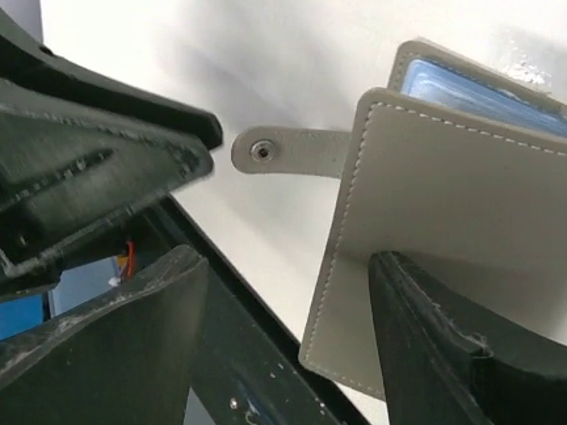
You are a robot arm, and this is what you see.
Prompt: what depth is point 500,253 at
I need it in centimetres. Digits only.
Response: 13.0

Prompt: What is the direct line distance between point 335,43 and point 477,76, in centimetres? Digits only.
Response: 6.3

Prompt: Does point 117,147 or point 250,398 sit farther from the camera?
Response: point 250,398

Prompt: What distance is point 477,76 from the camera at, in centimetres? Digits only.
Response: 15.2

Prompt: what depth is point 93,346 at
I need it in centimetres. Digits only.
Response: 7.4

Prompt: Can you tell if point 307,43 is more than 47 centimeters away from the camera?
Response: no

Prompt: distance camera point 335,43
I need it in centimetres. Digits only.
Response: 19.5

